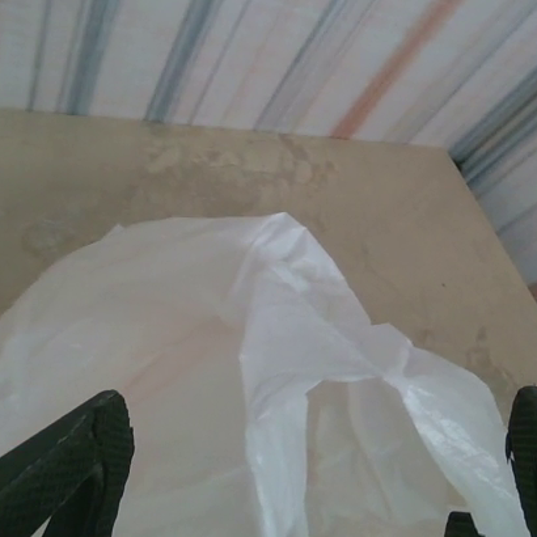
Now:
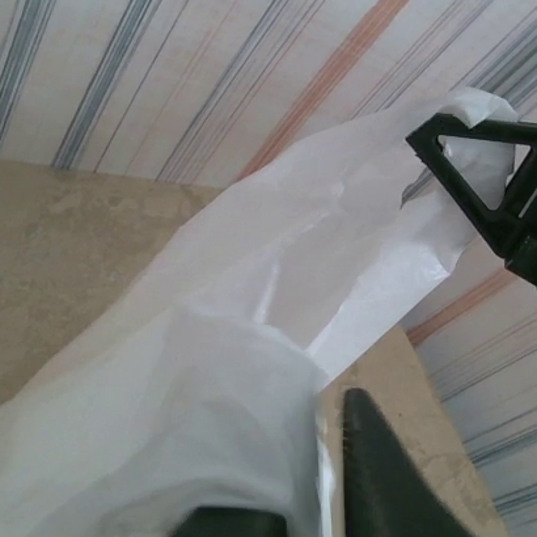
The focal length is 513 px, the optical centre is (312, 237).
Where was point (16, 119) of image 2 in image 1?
[106, 68]
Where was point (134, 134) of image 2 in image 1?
[232, 78]
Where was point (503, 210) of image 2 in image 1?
moved
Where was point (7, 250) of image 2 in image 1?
[109, 218]
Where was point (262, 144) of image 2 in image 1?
[370, 83]
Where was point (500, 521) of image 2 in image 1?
out of view
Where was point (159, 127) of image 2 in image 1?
[259, 68]
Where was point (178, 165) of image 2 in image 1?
[278, 112]
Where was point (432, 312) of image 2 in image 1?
out of view
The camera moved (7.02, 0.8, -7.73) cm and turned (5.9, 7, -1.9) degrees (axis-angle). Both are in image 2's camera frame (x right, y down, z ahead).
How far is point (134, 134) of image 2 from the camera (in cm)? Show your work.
Same point in image 1: (232, 78)
Lens distortion: small
Without the rotation = (232, 78) rotated by (-5.9, -7, 1.9) degrees = (174, 127)
Shift in x = 174 - 134 = 40 px
Pixels from centre = 174 - 312 = -138 px
Depth = (focal length × move right - pixels from centre × move ahead) / shift = (513 × 7.02 - (-138) × (-7.73)) / 40 = (3601.26 - 1066.74) / 40 = 2534.52 / 40 = 63.4 cm
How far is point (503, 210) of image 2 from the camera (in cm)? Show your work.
Same point in image 1: it moved, so can't triangulate
Depth ≈ 24.9 cm
